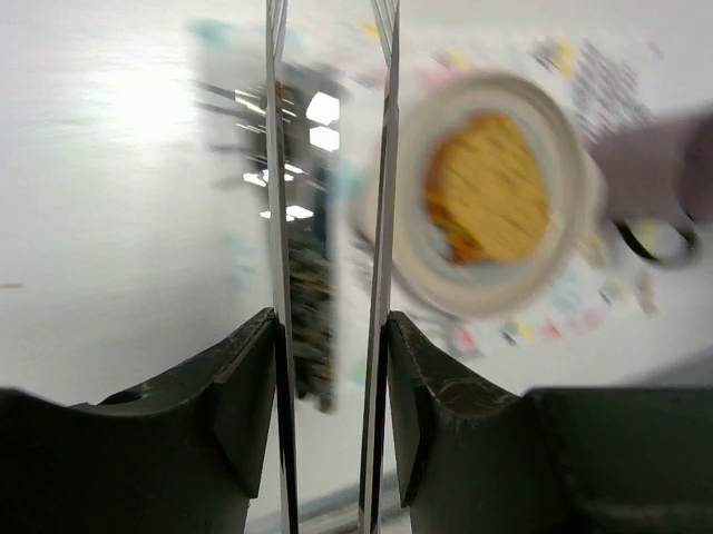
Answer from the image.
1. How far is pixel (428, 145) from pixel (299, 514), in mm? Answer in JSON.
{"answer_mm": 301}
2. Estimate the true distance between pixel (299, 463) and pixel (451, 32). Answer in mm. Answer in JSON.
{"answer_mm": 344}
3. What's the distance to pixel (428, 145) from the camera position, in mm? Answer in JSON.
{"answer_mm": 319}
4. Is pixel (76, 206) in front of pixel (299, 463), as seen from the camera? Answer in JSON.
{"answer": true}
5. I'd like the distance from the camera to pixel (299, 514). Answer in mm. Answer in JSON.
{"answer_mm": 341}
